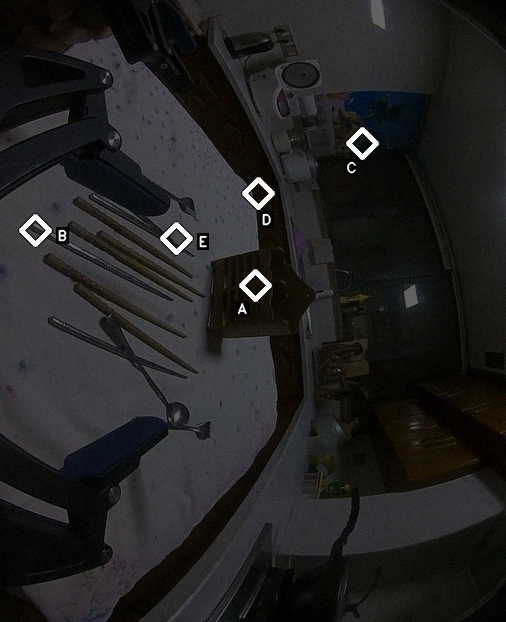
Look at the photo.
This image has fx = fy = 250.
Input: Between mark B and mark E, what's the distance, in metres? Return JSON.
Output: {"answer_m": 0.236}
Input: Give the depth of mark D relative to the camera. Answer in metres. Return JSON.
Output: {"answer_m": 1.640}
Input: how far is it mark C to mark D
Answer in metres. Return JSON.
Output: {"answer_m": 1.397}
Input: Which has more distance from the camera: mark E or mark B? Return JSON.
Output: {"answer": "mark E"}
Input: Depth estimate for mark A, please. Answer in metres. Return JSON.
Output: {"answer_m": 0.437}
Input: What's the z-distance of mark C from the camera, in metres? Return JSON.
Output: {"answer_m": 1.953}
